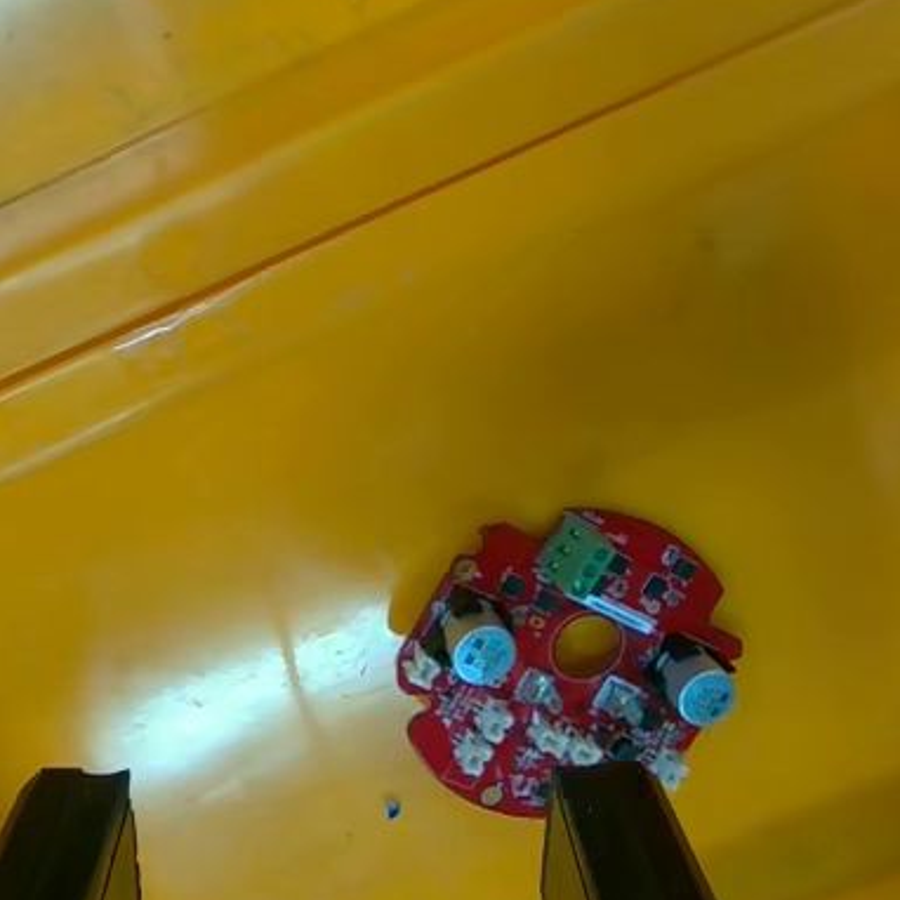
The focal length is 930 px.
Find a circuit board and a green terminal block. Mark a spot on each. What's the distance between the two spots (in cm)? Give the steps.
Circuit board: pixel (510, 743), depth ≈ 24.7 cm
Green terminal block: pixel (576, 559), depth ≈ 22.7 cm
Offset across the image ≈ 5.5 cm
Depth offset = 24.7 - 22.7 = 2.0 cm
Straight-line distance = √(offset across the image² + depth offset²) = √(5.5² + 2.0²) = 5.9 cm
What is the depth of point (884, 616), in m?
0.259
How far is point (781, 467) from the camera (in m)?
0.239
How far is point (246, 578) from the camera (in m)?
0.239
